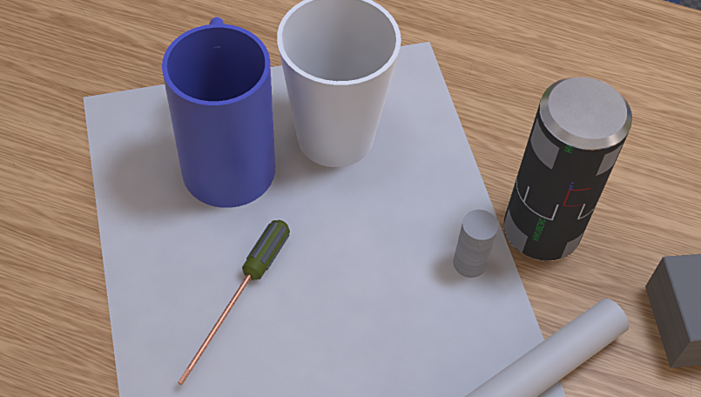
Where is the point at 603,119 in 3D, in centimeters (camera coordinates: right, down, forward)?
(14.3, -4.5, 55.3)

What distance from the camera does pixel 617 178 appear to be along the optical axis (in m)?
0.70

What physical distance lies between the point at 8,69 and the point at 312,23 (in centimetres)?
24.5

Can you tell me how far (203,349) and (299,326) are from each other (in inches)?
2.46

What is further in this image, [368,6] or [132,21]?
[132,21]

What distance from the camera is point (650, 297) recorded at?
0.64 metres

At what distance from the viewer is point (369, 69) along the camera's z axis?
0.68 m

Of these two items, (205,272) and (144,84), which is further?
(144,84)

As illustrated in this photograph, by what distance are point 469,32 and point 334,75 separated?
0.447 ft

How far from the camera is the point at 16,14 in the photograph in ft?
2.50

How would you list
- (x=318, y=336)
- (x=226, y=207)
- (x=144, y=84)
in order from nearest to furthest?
(x=318, y=336)
(x=226, y=207)
(x=144, y=84)

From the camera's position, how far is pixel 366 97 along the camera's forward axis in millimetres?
619

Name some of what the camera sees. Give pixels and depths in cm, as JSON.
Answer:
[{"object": "screwdriver", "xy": [251, 272], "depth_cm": 62.8}, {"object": "can", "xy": [565, 166], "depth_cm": 56.4}, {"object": "cup", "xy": [337, 53], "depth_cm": 67.8}, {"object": "cylinder", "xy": [475, 243], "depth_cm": 61.1}]

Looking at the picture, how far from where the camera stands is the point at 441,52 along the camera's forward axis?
29.77 inches

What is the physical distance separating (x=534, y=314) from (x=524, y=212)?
67 millimetres

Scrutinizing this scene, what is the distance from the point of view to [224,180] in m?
0.64

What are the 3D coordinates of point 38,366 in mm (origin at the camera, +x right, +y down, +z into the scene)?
(-192, 104, 602)

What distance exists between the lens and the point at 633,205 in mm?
684
